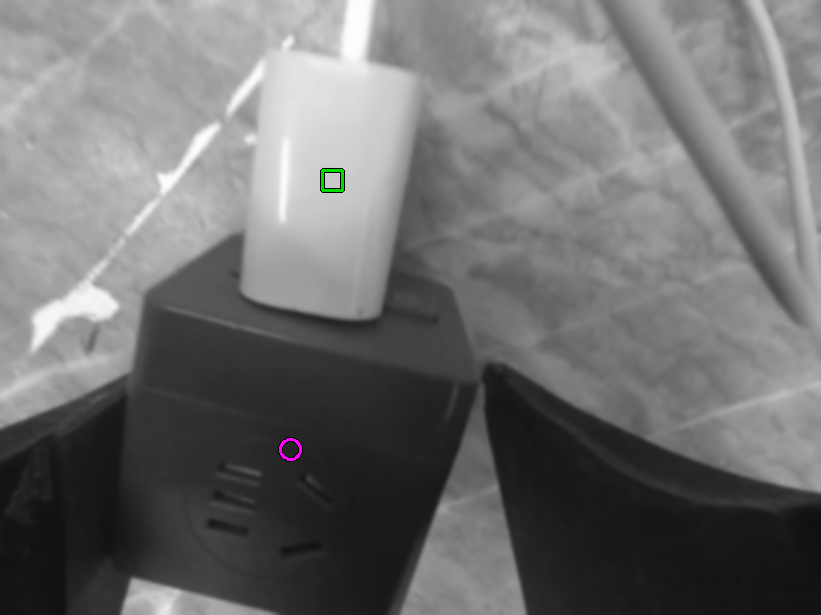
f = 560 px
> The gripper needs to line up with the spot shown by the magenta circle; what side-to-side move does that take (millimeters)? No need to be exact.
4 mm left
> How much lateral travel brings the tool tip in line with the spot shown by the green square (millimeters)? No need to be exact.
3 mm right
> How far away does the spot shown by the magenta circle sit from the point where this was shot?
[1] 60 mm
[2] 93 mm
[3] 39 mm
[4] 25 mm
[2] 93 mm
